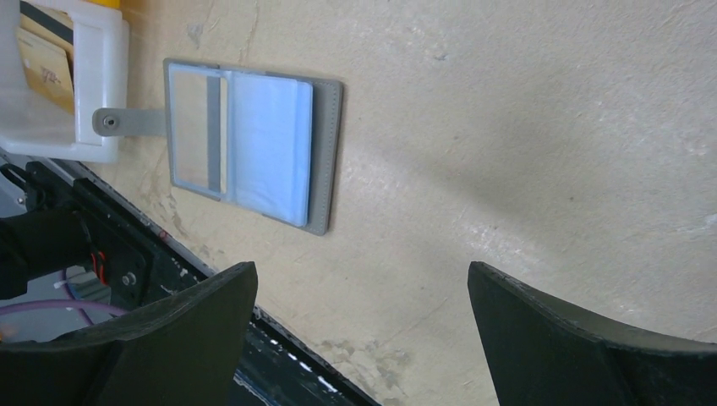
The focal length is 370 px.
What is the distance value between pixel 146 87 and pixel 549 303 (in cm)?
33.9

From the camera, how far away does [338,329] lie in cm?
28.3

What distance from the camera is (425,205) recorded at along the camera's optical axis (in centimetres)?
22.6

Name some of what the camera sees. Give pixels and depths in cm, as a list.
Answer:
- holder (269, 148): 25.2 cm

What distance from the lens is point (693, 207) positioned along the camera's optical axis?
6.66 inches

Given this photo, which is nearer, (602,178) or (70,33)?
(602,178)

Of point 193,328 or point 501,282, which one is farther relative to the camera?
point 501,282

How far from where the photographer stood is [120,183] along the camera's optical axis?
0.356 meters

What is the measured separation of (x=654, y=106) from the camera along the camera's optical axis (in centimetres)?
16.6

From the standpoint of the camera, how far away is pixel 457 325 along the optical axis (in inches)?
9.36

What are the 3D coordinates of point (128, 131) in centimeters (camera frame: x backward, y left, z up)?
(-28.9, 18.8, 6.1)

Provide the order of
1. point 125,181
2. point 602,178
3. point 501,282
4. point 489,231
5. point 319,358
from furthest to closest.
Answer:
1. point 125,181
2. point 319,358
3. point 489,231
4. point 602,178
5. point 501,282

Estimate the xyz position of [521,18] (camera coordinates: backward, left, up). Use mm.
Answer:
(-180, -77, 94)

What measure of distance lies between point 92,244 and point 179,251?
0.107m

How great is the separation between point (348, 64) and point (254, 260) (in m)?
0.173

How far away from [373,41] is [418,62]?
0.031m

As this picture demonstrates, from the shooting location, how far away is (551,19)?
0.574ft

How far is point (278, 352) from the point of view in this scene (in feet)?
1.032
